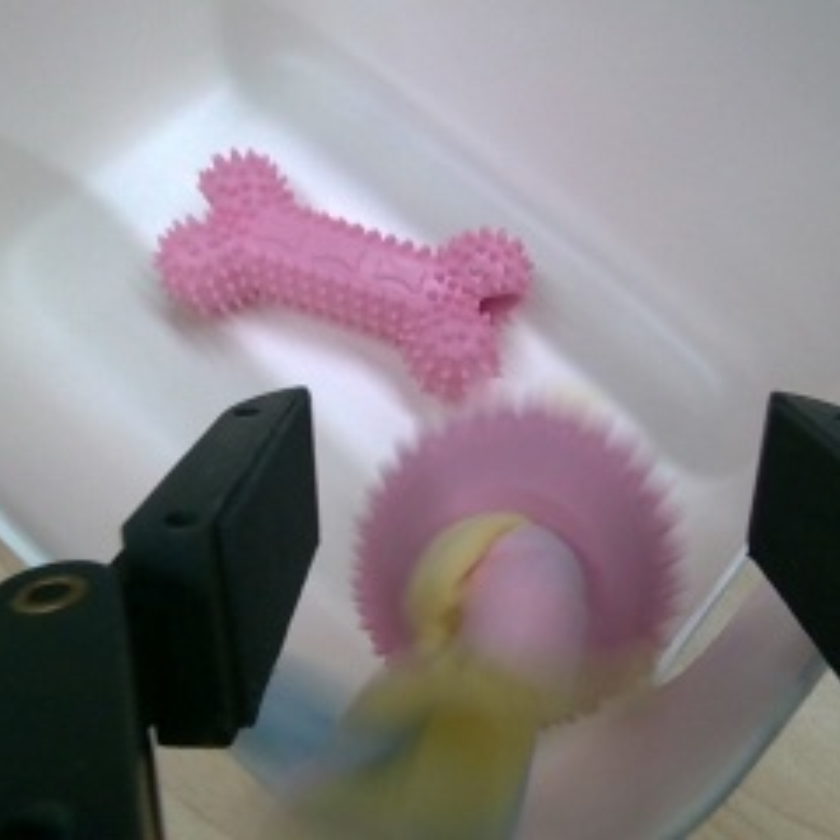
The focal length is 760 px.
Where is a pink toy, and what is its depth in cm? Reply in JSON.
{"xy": [267, 250], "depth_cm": 23.8}
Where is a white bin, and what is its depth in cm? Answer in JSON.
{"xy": [806, 183], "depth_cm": 19.2}
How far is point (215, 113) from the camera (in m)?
0.289
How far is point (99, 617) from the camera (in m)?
0.062
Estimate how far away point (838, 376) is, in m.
0.202
